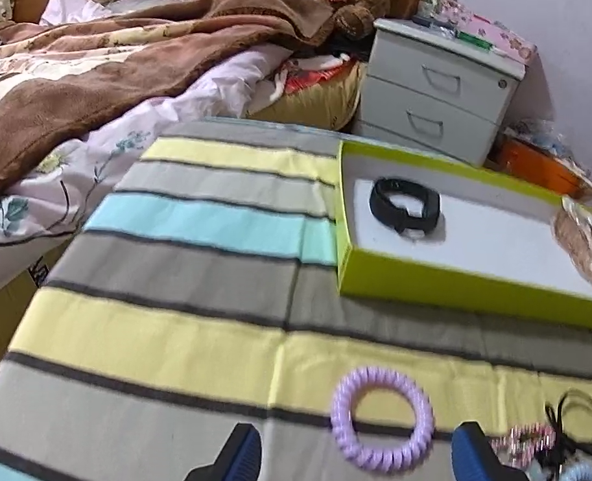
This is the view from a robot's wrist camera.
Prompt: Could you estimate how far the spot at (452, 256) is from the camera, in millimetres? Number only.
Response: 271

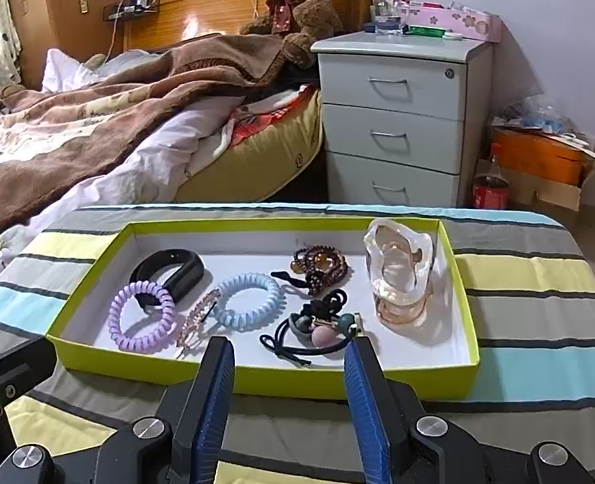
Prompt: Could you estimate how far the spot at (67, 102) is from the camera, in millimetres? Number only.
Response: 1286

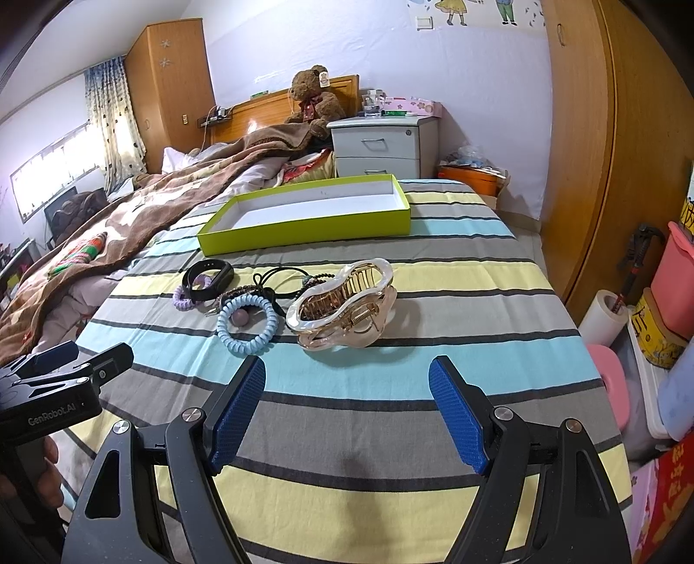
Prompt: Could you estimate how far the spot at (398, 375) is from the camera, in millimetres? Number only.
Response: 170

